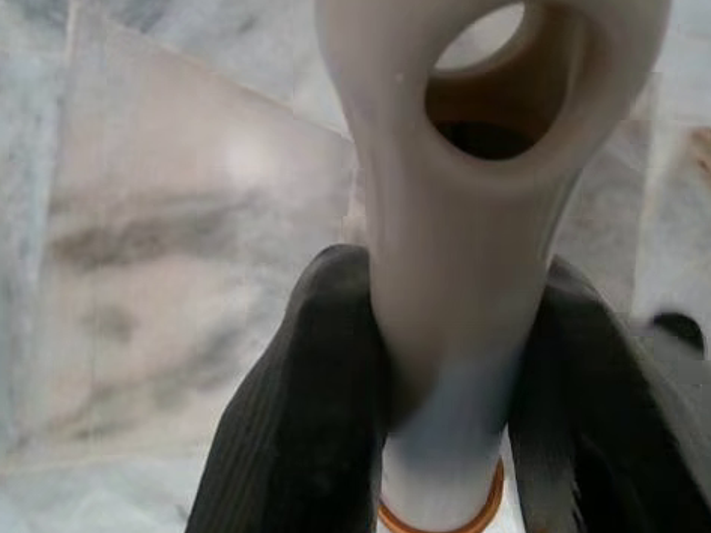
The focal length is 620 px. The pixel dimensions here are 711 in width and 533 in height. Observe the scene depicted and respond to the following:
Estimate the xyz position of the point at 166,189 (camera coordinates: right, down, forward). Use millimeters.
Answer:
(-205, -84, 682)

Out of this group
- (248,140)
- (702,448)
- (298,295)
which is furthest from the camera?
(248,140)

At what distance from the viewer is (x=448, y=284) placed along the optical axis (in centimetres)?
6.4

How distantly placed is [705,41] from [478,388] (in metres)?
0.72

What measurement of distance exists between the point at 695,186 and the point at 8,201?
2.478 feet

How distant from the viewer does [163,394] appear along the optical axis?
2.265ft

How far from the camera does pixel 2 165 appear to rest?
2.311ft

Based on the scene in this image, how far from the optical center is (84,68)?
69.2 cm

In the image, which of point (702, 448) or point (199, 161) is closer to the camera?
point (702, 448)

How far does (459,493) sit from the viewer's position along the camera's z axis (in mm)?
98

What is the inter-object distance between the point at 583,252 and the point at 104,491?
0.58 meters

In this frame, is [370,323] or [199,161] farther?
[199,161]

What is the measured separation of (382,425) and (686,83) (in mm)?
708

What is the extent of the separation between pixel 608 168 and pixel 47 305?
0.64 metres

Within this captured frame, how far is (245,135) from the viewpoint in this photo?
0.67 metres

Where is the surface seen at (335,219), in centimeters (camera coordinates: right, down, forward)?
(-2.0, -5.1, 66.6)

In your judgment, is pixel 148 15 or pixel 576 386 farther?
pixel 148 15

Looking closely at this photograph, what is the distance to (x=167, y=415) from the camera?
691 mm

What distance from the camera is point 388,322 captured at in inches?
2.82

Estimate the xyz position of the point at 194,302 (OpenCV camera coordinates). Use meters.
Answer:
(-0.173, 0.038, 0.683)

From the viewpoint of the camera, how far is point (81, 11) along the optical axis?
2.262ft

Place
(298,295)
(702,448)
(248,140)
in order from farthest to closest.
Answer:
(248,140)
(298,295)
(702,448)

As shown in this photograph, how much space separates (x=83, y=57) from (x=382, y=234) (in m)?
0.73
